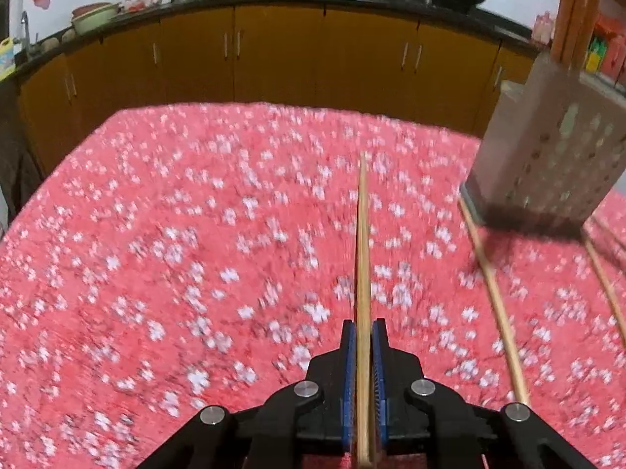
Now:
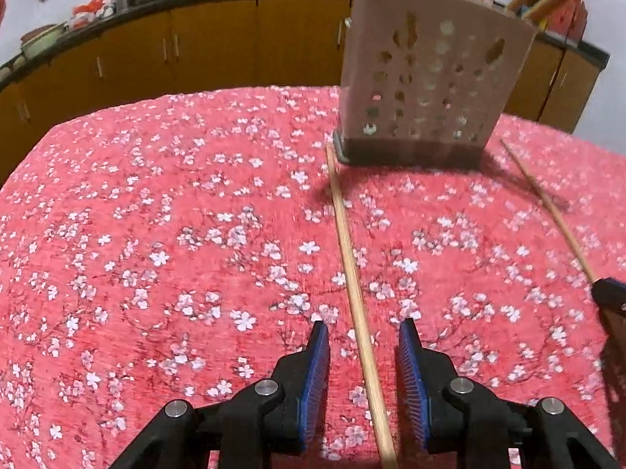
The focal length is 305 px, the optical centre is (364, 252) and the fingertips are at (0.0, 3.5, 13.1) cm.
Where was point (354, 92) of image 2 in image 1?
[508, 164]
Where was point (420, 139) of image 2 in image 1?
[544, 211]
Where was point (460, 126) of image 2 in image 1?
[576, 203]
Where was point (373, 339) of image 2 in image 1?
[527, 399]
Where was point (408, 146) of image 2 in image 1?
[534, 216]
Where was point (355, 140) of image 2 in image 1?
[495, 205]
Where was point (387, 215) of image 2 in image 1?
[524, 285]
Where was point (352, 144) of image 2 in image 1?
[492, 208]
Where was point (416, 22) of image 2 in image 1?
[576, 113]
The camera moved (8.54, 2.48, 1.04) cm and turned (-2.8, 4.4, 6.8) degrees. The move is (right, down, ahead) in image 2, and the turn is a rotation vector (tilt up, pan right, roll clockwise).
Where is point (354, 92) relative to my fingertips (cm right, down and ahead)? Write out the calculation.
In image 1: (508, 164)
Lens distortion: too large to triangulate
Depth: about 18.5 cm
Right of the camera: about -0.7 cm
Down from the camera: about -10.7 cm
From the fingertips = (right, down, depth) - fingertips = (-0.7, -10.7, 18.5) - (0.0, 3.5, 13.1) = (-0.7, -14.2, 5.4) cm
Between the fingers? no
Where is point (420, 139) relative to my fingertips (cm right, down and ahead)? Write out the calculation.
In image 1: (544, 211)
Lens distortion: too large to triangulate
Depth: about 22.2 cm
Right of the camera: about 4.3 cm
Down from the camera: about -8.7 cm
From the fingertips = (right, down, depth) - fingertips = (4.3, -8.7, 22.2) - (0.0, 3.5, 13.1) = (4.3, -12.2, 9.1) cm
Between the fingers? no
